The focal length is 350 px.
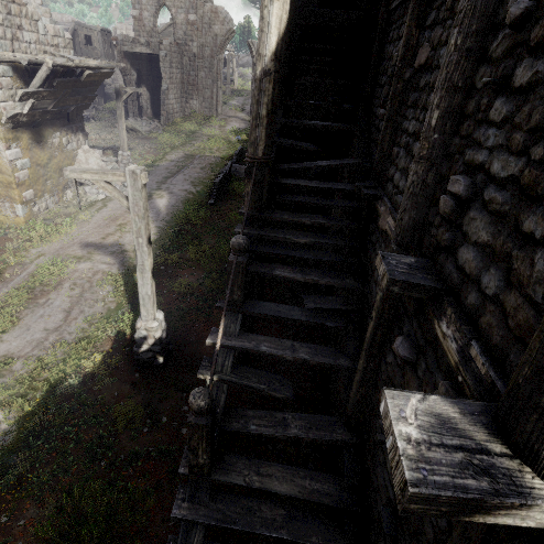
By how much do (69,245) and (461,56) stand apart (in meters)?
13.9

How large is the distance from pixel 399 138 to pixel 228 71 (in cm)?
4536

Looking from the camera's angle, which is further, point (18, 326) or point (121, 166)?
point (121, 166)

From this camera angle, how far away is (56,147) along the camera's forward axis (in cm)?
1584

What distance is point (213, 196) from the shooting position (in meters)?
17.7

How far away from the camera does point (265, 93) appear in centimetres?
538

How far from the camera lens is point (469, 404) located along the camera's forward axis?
70.0 inches

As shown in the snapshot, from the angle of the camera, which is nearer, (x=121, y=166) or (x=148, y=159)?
(x=121, y=166)

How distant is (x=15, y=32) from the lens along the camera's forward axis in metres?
12.6

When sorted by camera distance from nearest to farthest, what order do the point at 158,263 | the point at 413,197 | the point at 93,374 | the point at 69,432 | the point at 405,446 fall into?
the point at 405,446 < the point at 413,197 < the point at 69,432 < the point at 93,374 < the point at 158,263

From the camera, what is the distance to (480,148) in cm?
249

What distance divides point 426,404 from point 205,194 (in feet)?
58.8

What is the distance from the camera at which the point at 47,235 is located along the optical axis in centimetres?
1323

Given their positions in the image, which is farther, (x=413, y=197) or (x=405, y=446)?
(x=413, y=197)

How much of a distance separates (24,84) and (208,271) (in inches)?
415

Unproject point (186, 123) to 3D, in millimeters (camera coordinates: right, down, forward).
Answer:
(-7632, -13311, 30507)

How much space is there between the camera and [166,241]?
14.0 metres

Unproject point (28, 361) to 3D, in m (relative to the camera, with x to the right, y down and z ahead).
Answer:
(-5.74, 2.07, 8.46)

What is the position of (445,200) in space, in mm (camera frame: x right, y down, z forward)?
(1379, -574, 2771)

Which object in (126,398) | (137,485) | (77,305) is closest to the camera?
(137,485)

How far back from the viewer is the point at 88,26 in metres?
33.2

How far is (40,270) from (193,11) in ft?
96.8

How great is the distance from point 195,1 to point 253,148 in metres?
32.7
